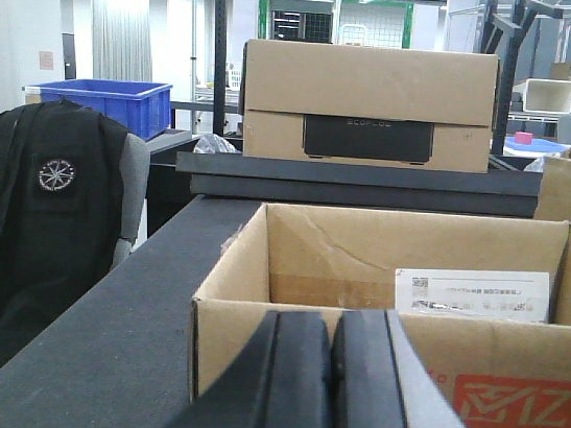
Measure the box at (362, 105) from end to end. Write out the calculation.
Real span: about 46.8 cm
Opposite edges: (243, 97), (492, 114)
Apparent span = sqrt((492 - 243)^2 + (114 - 97)^2) = 250 px
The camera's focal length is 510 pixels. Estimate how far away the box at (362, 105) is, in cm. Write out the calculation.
Depth = focal length * real span / apparent span = 510 * 46.8 / 250 = 95.5 cm
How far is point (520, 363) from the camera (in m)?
0.244
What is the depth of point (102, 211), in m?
1.140
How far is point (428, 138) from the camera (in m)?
0.980
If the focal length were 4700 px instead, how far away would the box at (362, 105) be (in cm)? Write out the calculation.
Depth = focal length * real span / apparent span = 4700 * 46.8 / 250 = 879.8 cm
